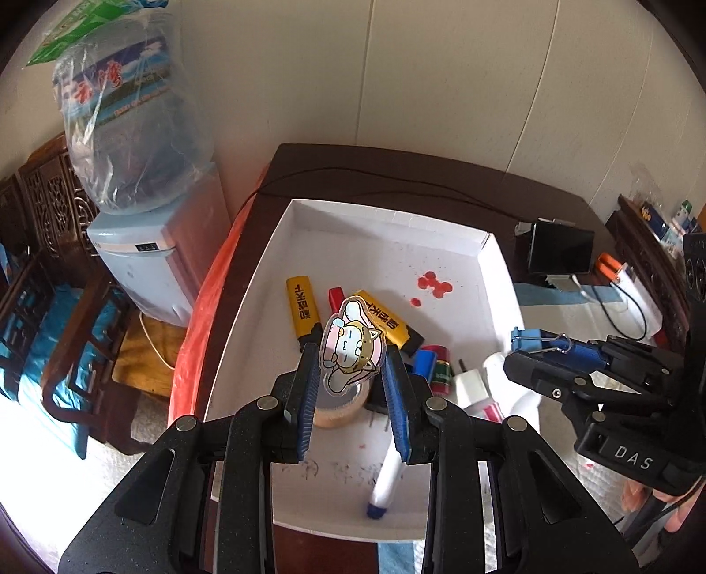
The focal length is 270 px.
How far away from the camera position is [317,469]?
6.71 inches

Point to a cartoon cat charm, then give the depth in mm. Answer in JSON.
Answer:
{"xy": [352, 349], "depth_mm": 121}

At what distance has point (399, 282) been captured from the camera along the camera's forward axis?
0.288m

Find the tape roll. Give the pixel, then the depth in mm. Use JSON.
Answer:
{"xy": [338, 409], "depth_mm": 159}

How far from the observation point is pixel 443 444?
0.061 meters

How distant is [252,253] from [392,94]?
1.411 ft

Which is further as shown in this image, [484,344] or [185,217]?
[185,217]

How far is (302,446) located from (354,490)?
13.9 cm

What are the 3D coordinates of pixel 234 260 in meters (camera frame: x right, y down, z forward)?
(-0.132, -0.032, 0.292)

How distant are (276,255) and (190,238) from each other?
0.321m

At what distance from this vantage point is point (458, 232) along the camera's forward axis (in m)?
0.304

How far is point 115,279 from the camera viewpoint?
48.8 centimetres

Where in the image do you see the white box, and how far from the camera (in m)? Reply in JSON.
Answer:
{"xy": [490, 282], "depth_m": 0.287}

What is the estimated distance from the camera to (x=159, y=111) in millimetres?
289

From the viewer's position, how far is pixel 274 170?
1.371ft

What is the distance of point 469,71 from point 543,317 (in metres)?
0.488

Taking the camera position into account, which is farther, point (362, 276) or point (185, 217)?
point (185, 217)

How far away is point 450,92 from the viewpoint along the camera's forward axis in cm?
42.6

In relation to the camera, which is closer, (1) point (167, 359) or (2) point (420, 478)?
(2) point (420, 478)

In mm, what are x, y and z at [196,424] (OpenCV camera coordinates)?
(-46, 40, 65)
